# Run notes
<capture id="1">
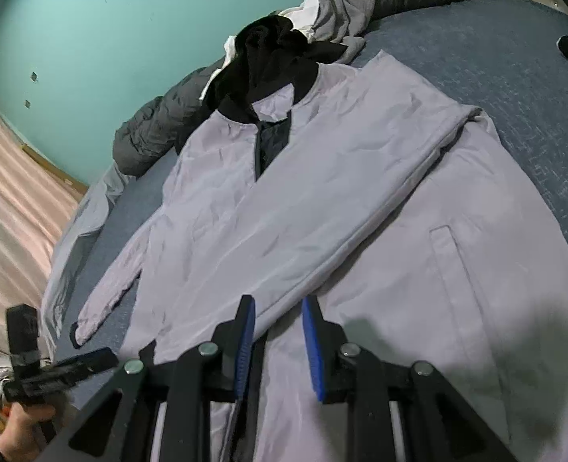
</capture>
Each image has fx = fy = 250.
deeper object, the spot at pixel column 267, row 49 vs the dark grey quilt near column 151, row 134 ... the dark grey quilt near column 151, row 134
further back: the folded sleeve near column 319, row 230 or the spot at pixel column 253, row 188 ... the spot at pixel column 253, row 188
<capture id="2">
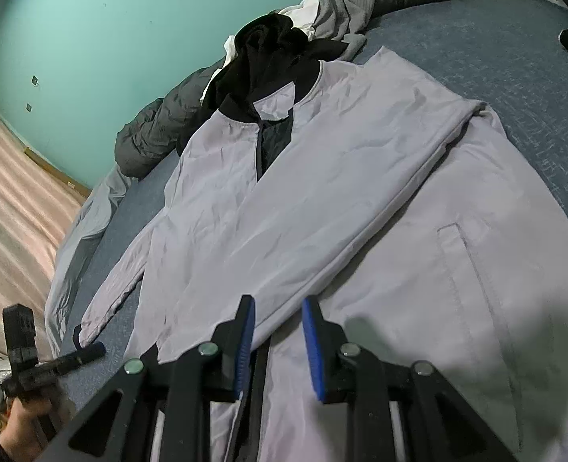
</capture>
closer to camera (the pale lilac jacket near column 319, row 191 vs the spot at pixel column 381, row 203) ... the spot at pixel column 381, row 203
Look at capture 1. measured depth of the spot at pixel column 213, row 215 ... 0.33 metres
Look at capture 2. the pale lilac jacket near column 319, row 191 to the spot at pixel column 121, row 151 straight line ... 1.12 metres
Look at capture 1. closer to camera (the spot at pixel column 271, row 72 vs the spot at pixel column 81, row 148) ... the spot at pixel column 271, row 72
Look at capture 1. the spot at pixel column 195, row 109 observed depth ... 0.79 metres
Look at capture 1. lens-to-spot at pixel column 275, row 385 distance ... 0.15 metres
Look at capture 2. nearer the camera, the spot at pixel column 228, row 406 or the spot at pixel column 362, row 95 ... the spot at pixel column 228, row 406
